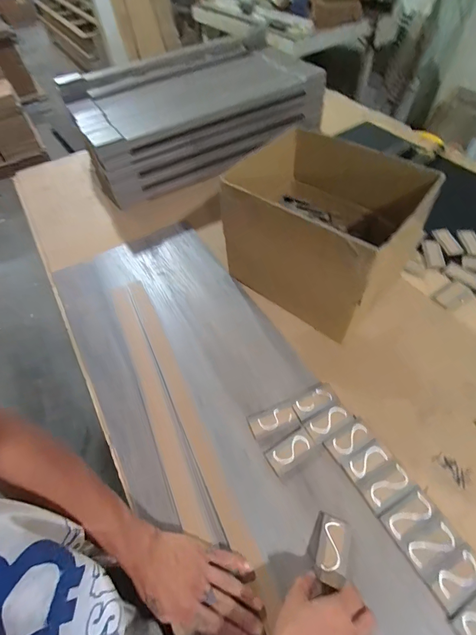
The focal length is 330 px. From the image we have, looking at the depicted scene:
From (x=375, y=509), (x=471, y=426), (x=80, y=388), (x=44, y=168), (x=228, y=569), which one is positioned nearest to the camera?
(x=228, y=569)

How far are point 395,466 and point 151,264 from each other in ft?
2.154

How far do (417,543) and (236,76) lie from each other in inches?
45.10

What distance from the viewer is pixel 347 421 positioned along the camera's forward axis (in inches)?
22.51

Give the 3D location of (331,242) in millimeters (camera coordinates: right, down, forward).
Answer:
(145, -116, 520)

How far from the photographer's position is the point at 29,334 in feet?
6.163

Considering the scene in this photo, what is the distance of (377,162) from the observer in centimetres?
65.4

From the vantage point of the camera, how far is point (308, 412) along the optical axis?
577mm

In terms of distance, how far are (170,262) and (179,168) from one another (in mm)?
315

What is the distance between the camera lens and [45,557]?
279mm

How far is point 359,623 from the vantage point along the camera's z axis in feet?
1.195

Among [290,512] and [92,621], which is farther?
[290,512]

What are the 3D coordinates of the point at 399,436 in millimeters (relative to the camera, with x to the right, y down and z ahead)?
(265, 197, 551)

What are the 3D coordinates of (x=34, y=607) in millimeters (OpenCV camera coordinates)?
(-165, 236, 272)

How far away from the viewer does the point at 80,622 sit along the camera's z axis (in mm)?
313

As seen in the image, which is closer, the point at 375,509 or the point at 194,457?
the point at 375,509

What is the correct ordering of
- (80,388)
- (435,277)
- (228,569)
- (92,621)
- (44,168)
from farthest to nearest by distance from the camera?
(80,388)
(44,168)
(435,277)
(228,569)
(92,621)

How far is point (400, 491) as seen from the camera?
498mm

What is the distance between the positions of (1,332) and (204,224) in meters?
1.590

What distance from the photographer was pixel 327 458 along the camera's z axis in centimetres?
53.4

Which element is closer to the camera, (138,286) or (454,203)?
(138,286)

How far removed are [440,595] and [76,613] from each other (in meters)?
0.431

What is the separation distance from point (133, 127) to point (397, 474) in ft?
3.320
